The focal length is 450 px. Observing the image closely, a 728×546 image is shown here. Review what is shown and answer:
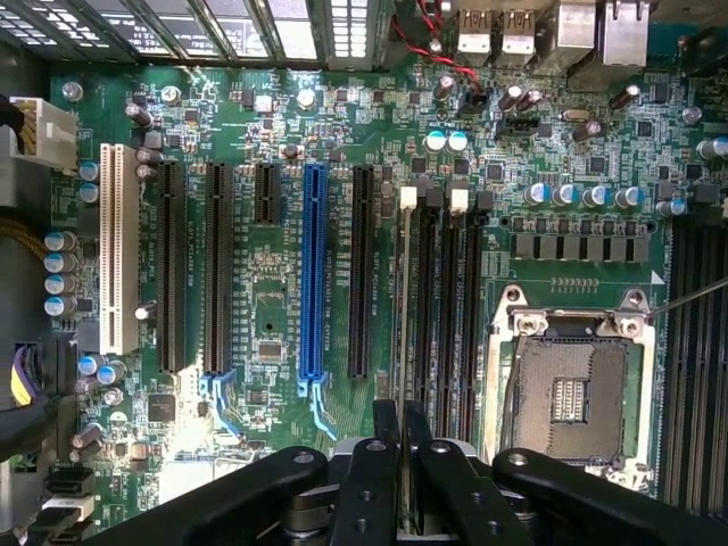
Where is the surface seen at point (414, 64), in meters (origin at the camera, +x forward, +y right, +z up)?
(0.193, 0.022, 0.093)

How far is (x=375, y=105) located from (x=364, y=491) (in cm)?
15.9

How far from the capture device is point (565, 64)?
0.181 m

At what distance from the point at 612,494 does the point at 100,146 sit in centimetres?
21.8

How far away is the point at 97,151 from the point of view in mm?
192

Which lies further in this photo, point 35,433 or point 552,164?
point 552,164

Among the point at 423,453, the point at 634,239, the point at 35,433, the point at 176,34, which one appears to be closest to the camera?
the point at 423,453

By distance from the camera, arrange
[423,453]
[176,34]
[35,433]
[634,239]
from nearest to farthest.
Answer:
1. [423,453]
2. [35,433]
3. [176,34]
4. [634,239]

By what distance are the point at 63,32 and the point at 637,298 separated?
0.260 meters

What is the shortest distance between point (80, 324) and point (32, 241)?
39mm

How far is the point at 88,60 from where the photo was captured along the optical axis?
189 mm

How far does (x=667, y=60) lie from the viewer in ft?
0.634

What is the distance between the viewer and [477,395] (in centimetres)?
19.9

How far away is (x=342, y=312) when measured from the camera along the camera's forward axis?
0.650ft

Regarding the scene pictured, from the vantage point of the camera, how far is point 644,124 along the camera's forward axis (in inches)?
7.71

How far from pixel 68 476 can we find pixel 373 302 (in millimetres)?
153

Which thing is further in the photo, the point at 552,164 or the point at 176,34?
the point at 552,164

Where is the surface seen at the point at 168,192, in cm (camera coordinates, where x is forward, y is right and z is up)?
(18.5, -8.1, 3.5)

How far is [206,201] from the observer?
0.610 ft

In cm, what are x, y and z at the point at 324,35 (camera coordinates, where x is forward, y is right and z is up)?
(16.3, -1.4, 8.9)

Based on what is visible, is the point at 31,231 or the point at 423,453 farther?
the point at 31,231

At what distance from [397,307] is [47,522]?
0.170 meters

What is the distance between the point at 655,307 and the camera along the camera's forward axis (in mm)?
200
